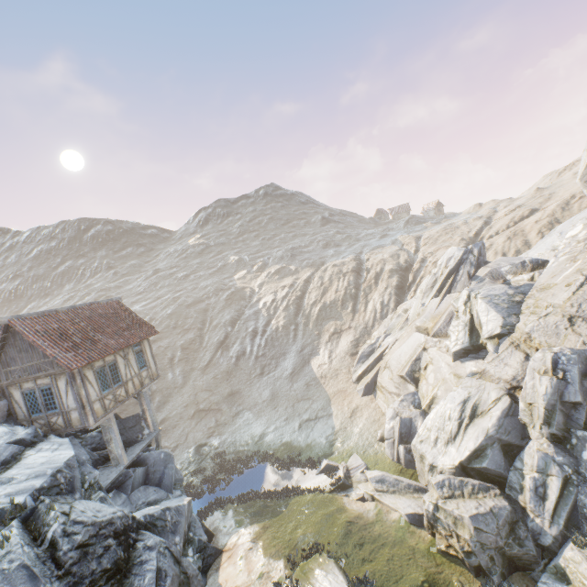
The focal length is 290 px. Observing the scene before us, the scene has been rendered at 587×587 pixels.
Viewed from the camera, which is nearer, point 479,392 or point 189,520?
point 189,520

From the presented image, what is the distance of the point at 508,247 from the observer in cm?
3291

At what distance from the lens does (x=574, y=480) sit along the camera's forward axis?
460 inches

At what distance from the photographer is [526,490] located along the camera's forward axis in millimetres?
12492

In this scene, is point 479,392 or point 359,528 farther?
point 479,392

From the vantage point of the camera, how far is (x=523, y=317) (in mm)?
17406

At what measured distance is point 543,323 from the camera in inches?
625

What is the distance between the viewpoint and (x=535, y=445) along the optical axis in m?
13.0

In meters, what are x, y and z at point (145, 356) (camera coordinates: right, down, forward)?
(-9.79, 4.15, 19.41)

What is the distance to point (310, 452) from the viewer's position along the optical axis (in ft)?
76.6

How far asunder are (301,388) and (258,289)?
28977 millimetres

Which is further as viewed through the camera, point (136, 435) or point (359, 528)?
point (136, 435)

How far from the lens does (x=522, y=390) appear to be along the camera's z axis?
14.4m

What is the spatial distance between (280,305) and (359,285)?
13.3 m

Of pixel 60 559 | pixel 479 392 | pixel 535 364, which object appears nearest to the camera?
pixel 60 559

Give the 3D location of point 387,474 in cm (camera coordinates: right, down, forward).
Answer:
(575, 1108, 1795)

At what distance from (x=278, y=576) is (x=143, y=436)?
11.1m

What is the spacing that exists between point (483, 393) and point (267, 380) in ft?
77.9

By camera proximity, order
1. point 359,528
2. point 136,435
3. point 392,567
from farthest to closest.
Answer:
point 136,435
point 359,528
point 392,567

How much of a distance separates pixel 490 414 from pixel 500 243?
26.6 metres

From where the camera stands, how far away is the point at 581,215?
84.4 ft

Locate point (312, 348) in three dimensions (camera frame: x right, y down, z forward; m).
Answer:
(2.42, 7.13, 37.72)

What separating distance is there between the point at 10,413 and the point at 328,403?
74.9 feet
